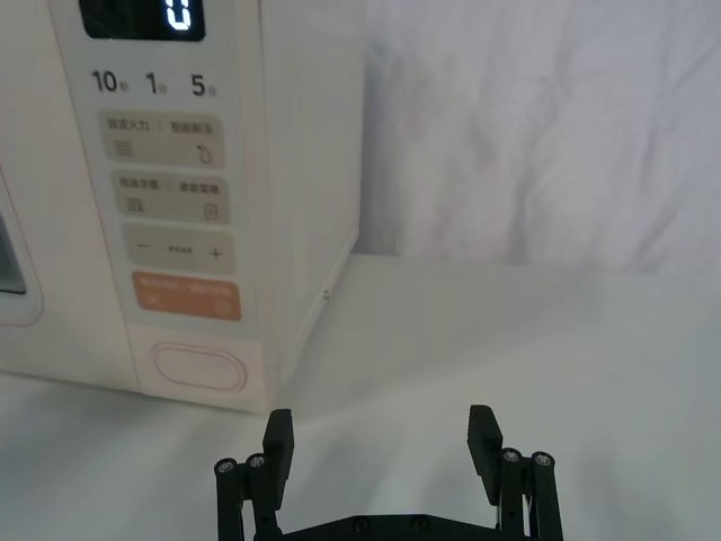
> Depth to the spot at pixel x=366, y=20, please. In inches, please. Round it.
16 inches.
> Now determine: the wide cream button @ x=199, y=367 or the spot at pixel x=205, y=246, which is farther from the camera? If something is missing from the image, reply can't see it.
The wide cream button @ x=199, y=367.
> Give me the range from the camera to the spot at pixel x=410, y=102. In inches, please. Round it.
19 inches.
